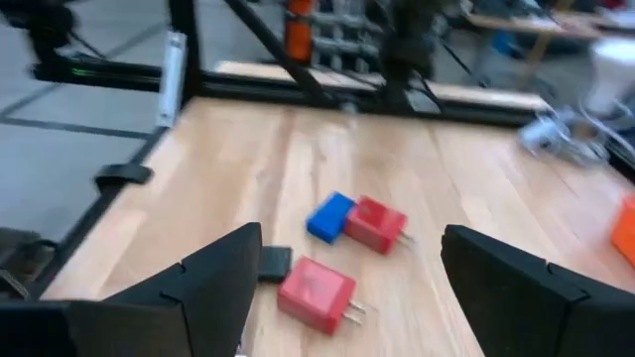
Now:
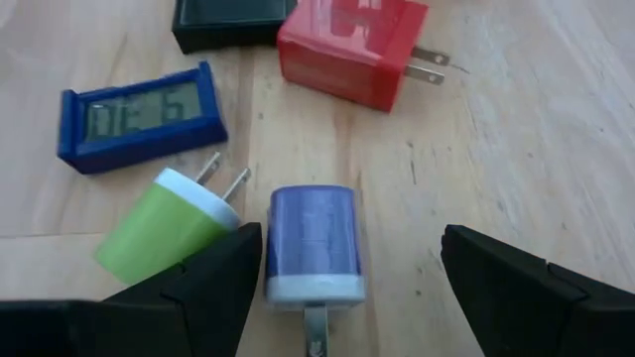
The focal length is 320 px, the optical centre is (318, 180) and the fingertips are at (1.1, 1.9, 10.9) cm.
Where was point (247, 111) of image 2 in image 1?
[255, 324]
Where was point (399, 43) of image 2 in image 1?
[338, 304]
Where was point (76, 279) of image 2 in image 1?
out of view
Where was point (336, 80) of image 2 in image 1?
[305, 317]
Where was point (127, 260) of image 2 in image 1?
out of view
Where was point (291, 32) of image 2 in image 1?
[285, 290]
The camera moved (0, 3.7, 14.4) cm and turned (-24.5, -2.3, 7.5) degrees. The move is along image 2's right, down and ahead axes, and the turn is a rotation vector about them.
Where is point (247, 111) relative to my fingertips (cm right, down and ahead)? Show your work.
In image 1: (255, 324)
Lens distortion: small
Without the rotation = (255, 324) rotated by (24.5, 2.3, -7.5) degrees = (282, 184)
Disparity in y = 184 - 111 = 73 px
Pixels from centre = 184 - 180 = 4 px
Depth = (focal length * move down - pixels from centre * move ahead) / disparity = (320 * 3.7 - 4 * 14.4) / 73 = (1184 - 57.6) / 73 = 1126.4 / 73 = 15.4 cm
Right of the camera = (x - centre x) * depth / focal length = (247 - 318) * 15.4 / 320 = -3.4 cm
Down from the camera = (y - centre y) * depth / focal length = (111 - 180) * 15.4 / 320 = -3.3 cm
From the fingertips = (right, down, depth) - fingertips = (-3.4, -3.3, 15.4) - (1.1, 1.9, 10.9) = (-4.5, -5.2, 4.5) cm
Between the fingers? no
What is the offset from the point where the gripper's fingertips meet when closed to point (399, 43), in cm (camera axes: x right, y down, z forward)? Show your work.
In image 1: (338, 304)
Lens distortion: small
Without the rotation = (338, 304) rotated by (24.5, 2.3, -7.5) degrees = (356, 158)
Disparity in y = 158 - 43 = 115 px
Pixels from centre = 158 - 180 = -22 px
Depth = (focal length * move down - pixels from centre * move ahead) / disparity = (320 * 3.7 - (-22) * 14.4) / 115 = (1184 - (-316.8)) / 115 = 1500.8 / 115 = 13.1 cm
Right of the camera = (x - centre x) * depth / focal length = (399 - 318) * 13.1 / 320 = 3.3 cm
Down from the camera = (y - centre y) * depth / focal length = (43 - 180) * 13.1 / 320 = -5.6 cm
From the fingertips = (right, down, depth) - fingertips = (3.3, -5.6, 13.1) - (1.1, 1.9, 10.9) = (2.2, -7.5, 2.2) cm
Between the fingers? no
